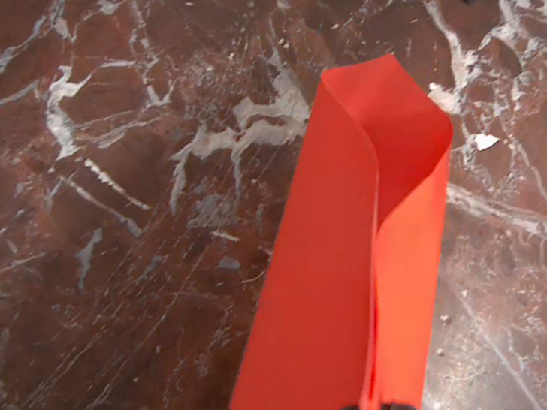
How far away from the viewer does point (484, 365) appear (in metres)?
0.229

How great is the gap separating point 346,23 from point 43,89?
0.508 feet

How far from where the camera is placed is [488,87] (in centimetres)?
28.9

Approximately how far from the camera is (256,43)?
0.878 ft

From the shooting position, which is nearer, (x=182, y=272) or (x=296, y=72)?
(x=182, y=272)

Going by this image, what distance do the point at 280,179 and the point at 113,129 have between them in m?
0.075

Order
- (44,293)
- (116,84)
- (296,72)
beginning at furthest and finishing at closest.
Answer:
(296,72)
(116,84)
(44,293)

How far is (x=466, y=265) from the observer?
0.245 meters

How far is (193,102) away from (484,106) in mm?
167

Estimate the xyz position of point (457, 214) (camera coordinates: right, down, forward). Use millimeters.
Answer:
(97, 5, 254)

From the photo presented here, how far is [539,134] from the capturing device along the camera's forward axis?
283 mm

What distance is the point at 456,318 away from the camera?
0.769 ft

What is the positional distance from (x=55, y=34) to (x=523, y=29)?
279 mm

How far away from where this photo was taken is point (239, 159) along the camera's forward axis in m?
0.243

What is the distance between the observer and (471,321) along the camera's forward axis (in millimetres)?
235

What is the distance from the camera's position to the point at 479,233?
25.3 centimetres

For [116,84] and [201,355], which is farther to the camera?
[116,84]

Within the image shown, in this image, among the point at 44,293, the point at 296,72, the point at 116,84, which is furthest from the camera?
the point at 296,72

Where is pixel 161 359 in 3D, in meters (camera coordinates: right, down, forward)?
(-0.039, 0.053, 0.210)

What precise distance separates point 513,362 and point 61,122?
0.744ft

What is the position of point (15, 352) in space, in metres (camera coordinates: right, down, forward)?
(-0.086, 0.046, 0.204)

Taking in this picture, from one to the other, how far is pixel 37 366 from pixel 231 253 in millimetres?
75
